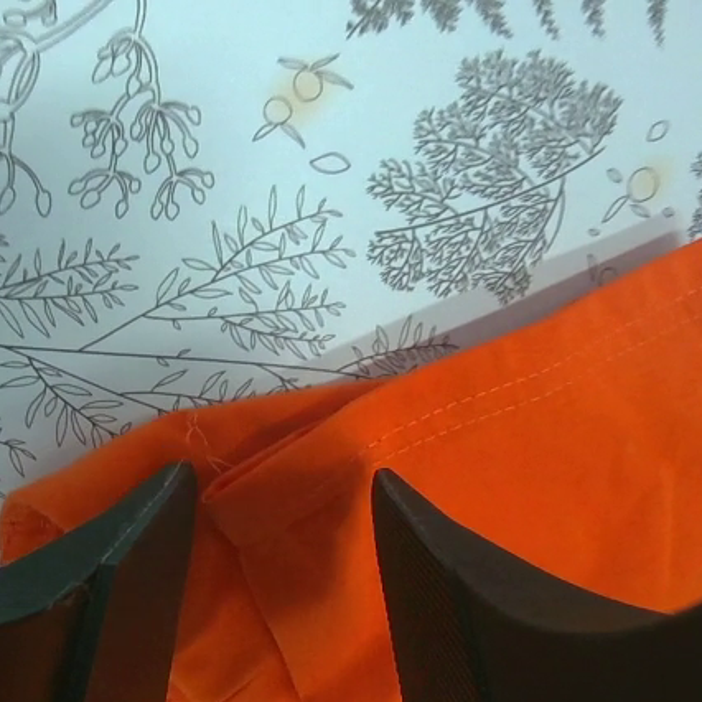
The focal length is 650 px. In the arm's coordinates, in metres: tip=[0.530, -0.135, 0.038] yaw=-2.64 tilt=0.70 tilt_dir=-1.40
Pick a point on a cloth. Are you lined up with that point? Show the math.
Cloth: at (631, 440)
Where the gripper would land if it went straight down: (277, 479)
Error right in the picture ~ 0.097 m
Error up in the picture ~ 0.003 m
Picture right, in the arm's axes = (cos(yaw), sin(yaw)) = (cos(-2.64), sin(-2.64)) = (-0.877, -0.481)
Picture up, in the arm's axes = (-sin(yaw), cos(yaw)) = (0.481, -0.877)
Move = error right * picture right + error up * picture up = 0.097 * (-0.877, -0.481) + 0.003 * (0.481, -0.877) = (-0.084, -0.049) m
Goal = tip + move = (0.530, -0.135) + (-0.084, -0.049) = (0.446, -0.184) m
Length of the move = sqrt((-0.084)**2 + (-0.049)**2) = 0.097 m
Lined up (within 0.02 m)? 0.097 >= 0.02, so no
